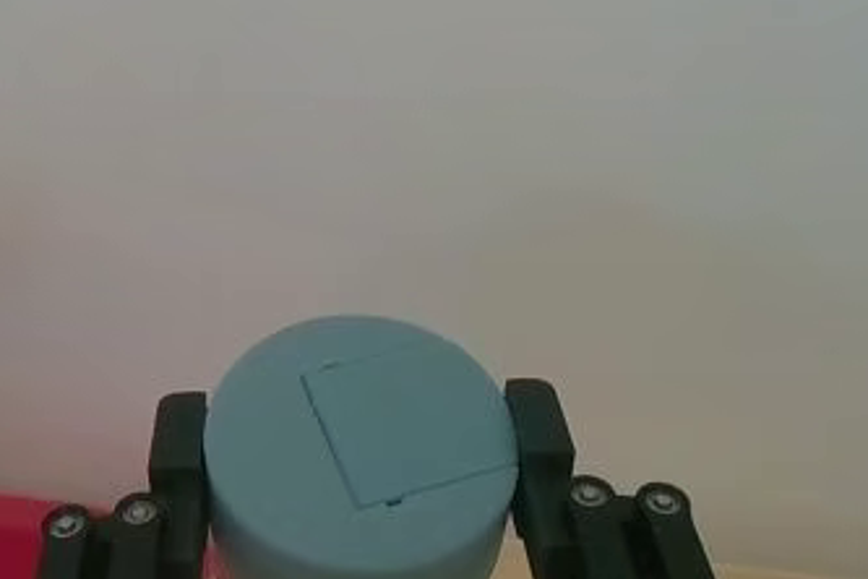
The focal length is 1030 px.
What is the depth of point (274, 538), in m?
0.15
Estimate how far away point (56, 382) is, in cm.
42.7
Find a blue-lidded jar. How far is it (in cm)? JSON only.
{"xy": [361, 436], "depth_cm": 15.7}
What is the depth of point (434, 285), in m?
0.36
